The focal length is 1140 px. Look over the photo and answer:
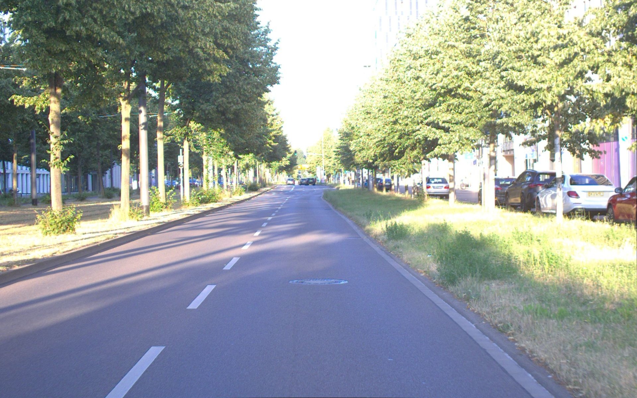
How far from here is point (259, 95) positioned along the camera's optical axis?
54.7 meters

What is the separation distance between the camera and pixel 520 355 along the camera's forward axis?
972 cm

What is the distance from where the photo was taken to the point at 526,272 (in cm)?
1514

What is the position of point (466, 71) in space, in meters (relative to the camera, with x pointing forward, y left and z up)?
(37.24, -4.92, 4.03)

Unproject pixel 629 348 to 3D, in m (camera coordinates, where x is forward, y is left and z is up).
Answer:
(8.92, -2.45, -1.19)

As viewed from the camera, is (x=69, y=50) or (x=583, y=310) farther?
(x=69, y=50)

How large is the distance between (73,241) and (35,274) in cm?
806

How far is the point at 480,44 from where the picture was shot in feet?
124

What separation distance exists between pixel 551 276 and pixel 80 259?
9825 millimetres

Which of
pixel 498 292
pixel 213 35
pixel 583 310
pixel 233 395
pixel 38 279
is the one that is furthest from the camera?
pixel 213 35

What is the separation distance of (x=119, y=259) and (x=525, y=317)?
12431 millimetres

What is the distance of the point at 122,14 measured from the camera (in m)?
25.1

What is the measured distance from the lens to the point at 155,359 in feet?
31.6

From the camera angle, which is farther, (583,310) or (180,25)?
(180,25)

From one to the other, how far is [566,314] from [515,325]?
72 centimetres

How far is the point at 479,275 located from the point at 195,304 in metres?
3.70

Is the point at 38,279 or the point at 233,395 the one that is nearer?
the point at 233,395

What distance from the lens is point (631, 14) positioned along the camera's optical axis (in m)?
18.2

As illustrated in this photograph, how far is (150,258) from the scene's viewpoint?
22.1 meters

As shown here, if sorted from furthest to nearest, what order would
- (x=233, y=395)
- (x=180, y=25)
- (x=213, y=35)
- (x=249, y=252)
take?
(x=213, y=35) → (x=180, y=25) → (x=249, y=252) → (x=233, y=395)

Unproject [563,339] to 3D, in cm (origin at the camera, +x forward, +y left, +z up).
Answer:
(983, -214, -124)

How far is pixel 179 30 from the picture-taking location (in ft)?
93.6

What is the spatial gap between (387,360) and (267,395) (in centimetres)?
178
